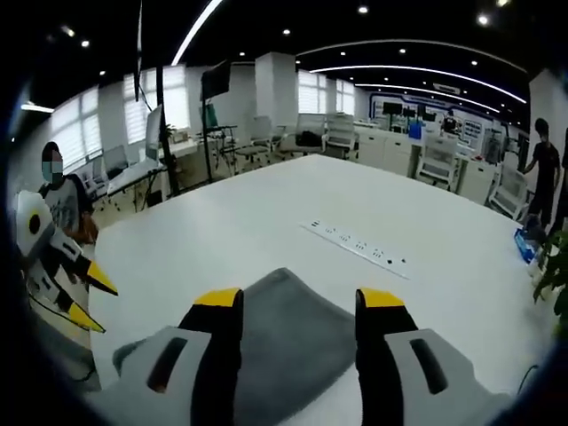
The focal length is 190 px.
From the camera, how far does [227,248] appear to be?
0.390m

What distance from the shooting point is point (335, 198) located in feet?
1.925

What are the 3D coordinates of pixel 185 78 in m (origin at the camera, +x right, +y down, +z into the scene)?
(-2.447, -2.981, 2.995)

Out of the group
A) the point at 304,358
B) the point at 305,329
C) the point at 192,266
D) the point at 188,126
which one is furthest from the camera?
the point at 188,126

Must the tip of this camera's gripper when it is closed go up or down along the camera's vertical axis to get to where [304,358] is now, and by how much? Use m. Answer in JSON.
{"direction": "down", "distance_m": 0.140}

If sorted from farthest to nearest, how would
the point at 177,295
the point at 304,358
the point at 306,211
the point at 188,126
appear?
the point at 188,126 → the point at 306,211 → the point at 177,295 → the point at 304,358

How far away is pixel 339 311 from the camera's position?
25.0cm

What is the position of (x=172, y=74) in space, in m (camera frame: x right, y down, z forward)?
(-2.702, -3.026, 2.727)

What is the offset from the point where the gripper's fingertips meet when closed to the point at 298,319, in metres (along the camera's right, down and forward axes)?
(-0.002, 0.110, 0.117)

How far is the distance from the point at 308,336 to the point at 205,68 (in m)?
5.070

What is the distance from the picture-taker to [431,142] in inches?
70.10

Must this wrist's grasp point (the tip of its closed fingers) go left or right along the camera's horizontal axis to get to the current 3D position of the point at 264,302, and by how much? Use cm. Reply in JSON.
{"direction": "left", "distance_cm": 5.7}

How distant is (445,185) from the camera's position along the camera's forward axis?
1.757 m

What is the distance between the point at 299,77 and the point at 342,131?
11.324ft

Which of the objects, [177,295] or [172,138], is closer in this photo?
[177,295]

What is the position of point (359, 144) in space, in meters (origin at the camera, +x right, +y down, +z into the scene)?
(0.978, -0.934, 2.492)

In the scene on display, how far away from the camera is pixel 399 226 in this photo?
1.433ft

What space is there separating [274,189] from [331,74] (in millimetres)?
6498

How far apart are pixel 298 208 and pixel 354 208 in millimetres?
165

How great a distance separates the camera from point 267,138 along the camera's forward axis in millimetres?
3288

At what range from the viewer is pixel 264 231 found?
17.54 inches

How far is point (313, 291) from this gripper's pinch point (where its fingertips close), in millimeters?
184

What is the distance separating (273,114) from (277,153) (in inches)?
42.20

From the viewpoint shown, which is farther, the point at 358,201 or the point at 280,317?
the point at 358,201

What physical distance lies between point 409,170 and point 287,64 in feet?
12.063

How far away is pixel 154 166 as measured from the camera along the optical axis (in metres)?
0.589

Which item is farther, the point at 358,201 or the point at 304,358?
the point at 358,201
